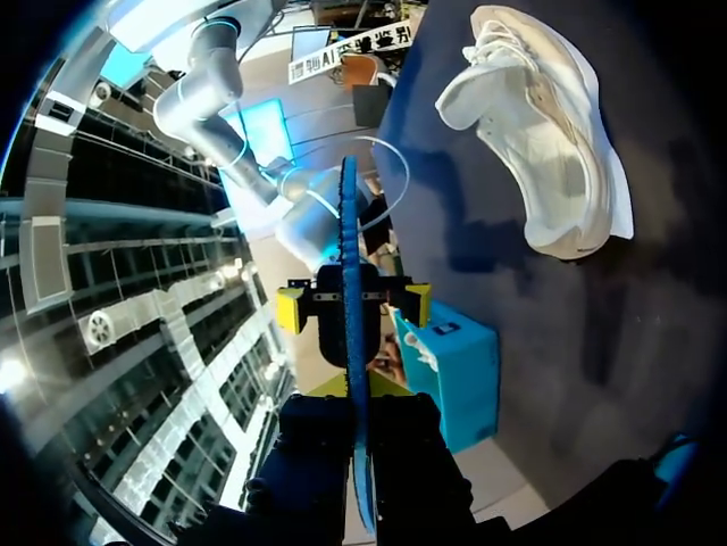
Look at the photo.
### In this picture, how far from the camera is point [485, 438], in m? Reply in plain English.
The range from the camera to point [485, 438] is 0.439 m.

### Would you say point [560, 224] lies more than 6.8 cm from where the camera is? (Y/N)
Y

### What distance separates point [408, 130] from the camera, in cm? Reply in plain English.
In this image, the depth of point [408, 130] is roughly 55.5 cm.

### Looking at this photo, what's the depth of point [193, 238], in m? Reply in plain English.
The distance between the lens and point [193, 238] is 4.835 m.

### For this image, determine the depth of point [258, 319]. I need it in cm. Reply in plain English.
Point [258, 319] lies at roughly 663.4 cm from the camera.

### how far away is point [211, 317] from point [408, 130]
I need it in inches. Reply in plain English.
A string stretched from point [408, 130] to point [211, 317] would measure 232.2 in.

